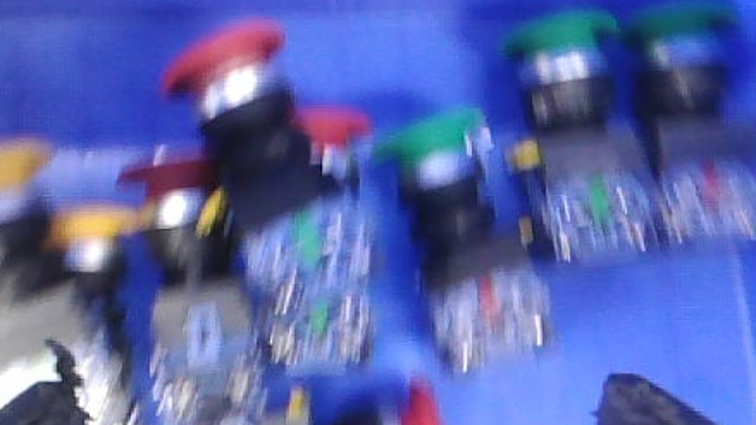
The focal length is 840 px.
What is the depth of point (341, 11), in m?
0.28
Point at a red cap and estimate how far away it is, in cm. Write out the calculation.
Pixel: (254, 38)
Edges: (162, 83), (282, 26)
Span in pixels = √((282 - 162)² + (83 - 26)²) = 133 px
Actual span ≈ 3.7 cm
Distance from the camera = focal length × actual span / span in pixels = 840 × 3.7 / 133 = 23.4 cm
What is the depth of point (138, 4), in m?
0.27
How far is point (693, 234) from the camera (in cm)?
27.1
